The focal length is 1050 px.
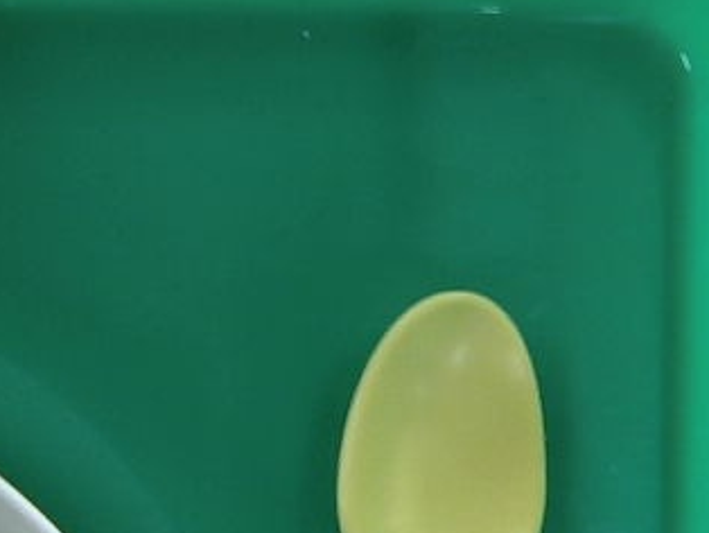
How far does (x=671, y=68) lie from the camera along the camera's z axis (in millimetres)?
163

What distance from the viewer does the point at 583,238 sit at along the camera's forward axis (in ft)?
0.547

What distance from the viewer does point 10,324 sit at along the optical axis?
6.44 inches

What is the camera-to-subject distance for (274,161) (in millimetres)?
164

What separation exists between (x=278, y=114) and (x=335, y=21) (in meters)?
0.017

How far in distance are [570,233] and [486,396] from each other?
0.030 meters

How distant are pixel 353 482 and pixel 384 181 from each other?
47 millimetres

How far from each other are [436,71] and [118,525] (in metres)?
0.087

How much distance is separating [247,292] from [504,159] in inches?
1.80

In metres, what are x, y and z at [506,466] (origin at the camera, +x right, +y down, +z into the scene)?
(0.023, 0.030, 0.158)

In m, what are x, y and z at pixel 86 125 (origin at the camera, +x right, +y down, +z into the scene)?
(-0.040, -0.021, 0.162)

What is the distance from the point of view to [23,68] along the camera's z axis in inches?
6.31

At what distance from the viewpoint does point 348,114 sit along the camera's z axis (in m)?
0.164

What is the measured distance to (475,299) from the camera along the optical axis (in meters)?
0.162

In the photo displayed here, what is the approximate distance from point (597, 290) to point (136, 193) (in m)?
0.074

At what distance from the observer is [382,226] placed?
6.51 inches

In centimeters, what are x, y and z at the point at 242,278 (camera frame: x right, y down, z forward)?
(-1.7, 0.2, 16.5)

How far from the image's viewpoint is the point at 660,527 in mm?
170
